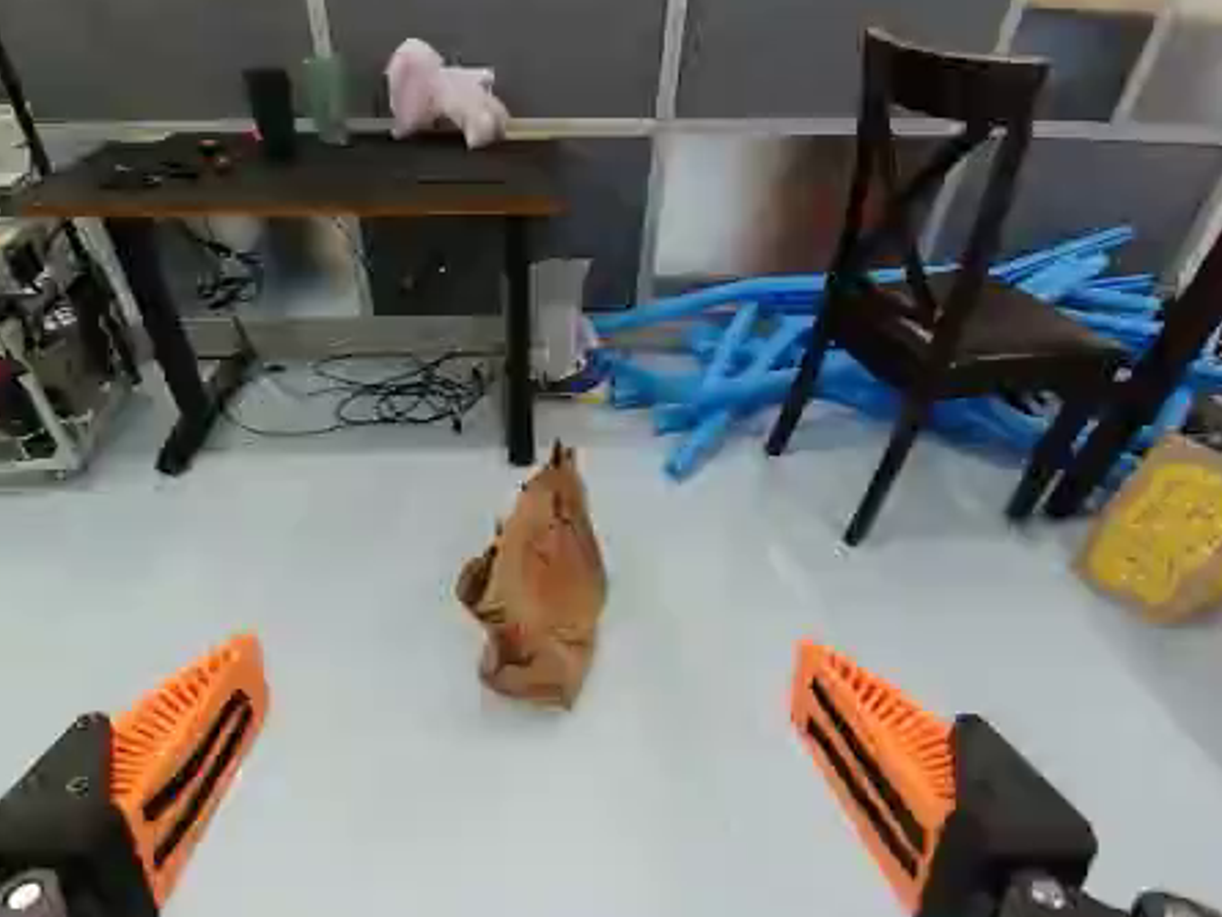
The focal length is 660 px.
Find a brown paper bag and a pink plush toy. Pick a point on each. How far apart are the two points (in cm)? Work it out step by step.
Brown paper bag: pixel (539, 586), depth ≈ 110.9 cm
Pink plush toy: pixel (429, 91), depth ≈ 157.6 cm
Offset in the image plane ≈ 117.1 cm
Depth offset = 157.6 - 110.9 = 46.7 cm
Total distance = √(offset in the image plane² + depth offset²) = √(117.1² + 46.7²) = 126.1 cm
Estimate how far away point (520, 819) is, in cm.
100.8
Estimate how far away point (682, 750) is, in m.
1.092
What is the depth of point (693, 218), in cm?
192.7
